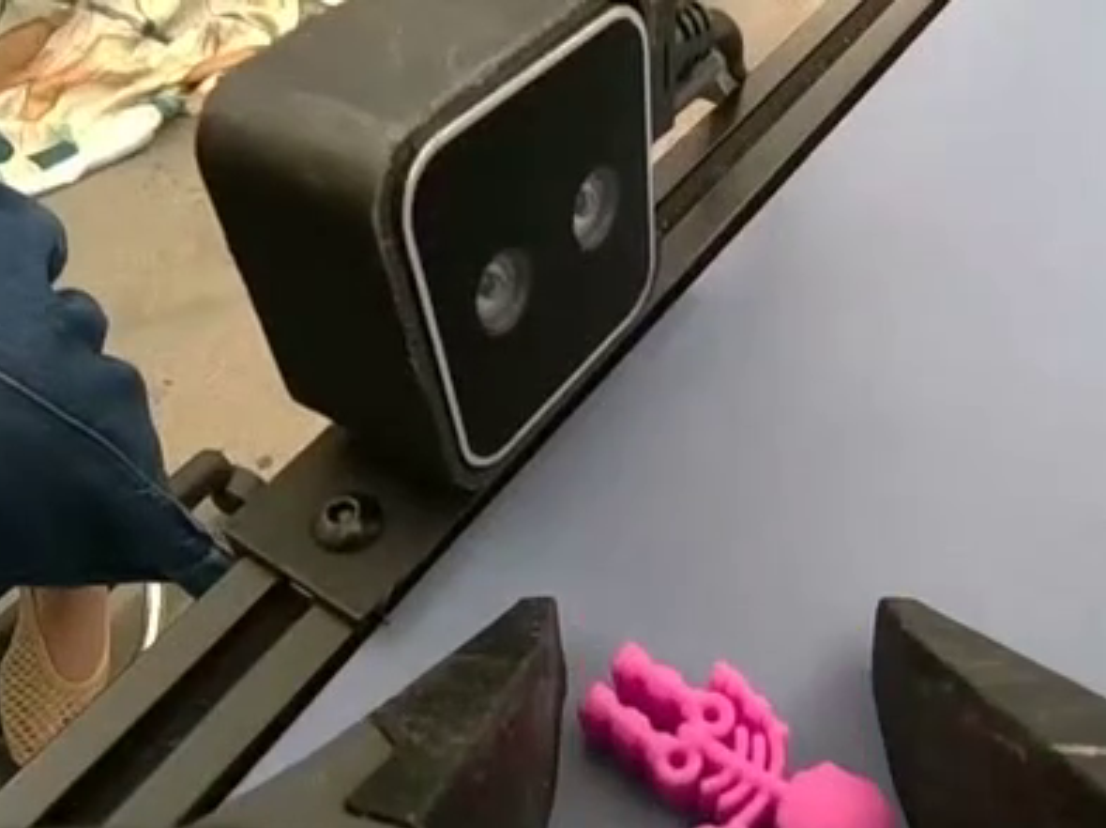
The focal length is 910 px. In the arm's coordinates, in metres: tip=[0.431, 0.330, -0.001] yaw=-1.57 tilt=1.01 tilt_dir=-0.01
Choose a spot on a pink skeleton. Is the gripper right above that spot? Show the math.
Pink skeleton: at (733, 781)
Where the gripper would land: (718, 669)
Offset right in the image ≈ 0.000 m
Offset up in the image ≈ -0.017 m
Image right, in the arm's axes = (cos(yaw), sin(yaw)) = (cos(-1.57), sin(-1.57)) = (0.001, -1.000)
Image up, in the arm's axes = (-sin(yaw), cos(yaw)) = (1.000, 0.001)
Move = offset right × image right + offset up × image up = 0.000 × (0.001, -1.000) + (-0.017) × (1.000, 0.001) = (-0.017, 0.000) m
Goal = tip + move = (0.431, 0.330) + (-0.017, 0.000) = (0.414, 0.330) m
Length of the move = √((-0.017)² + 0.000²) = 0.017 m
Lined up (within 0.02 m)? 0.017 < 0.02, so yes
